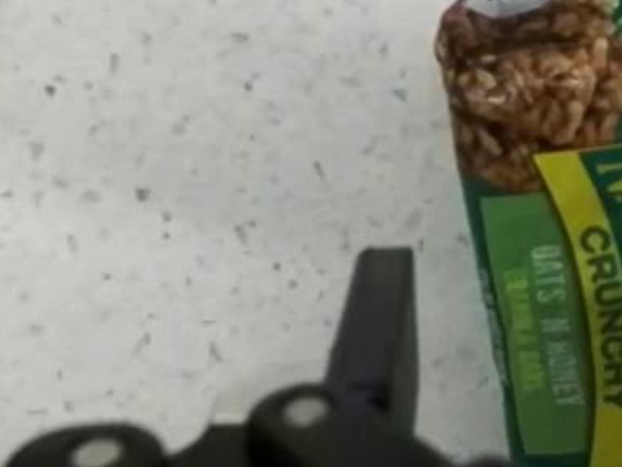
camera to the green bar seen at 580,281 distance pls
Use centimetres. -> Roughly 20.7cm.
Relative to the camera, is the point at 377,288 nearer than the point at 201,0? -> Yes.
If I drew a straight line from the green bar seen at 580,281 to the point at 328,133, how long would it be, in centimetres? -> Roughly 6.0cm.
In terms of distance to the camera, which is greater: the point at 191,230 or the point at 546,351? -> The point at 191,230.
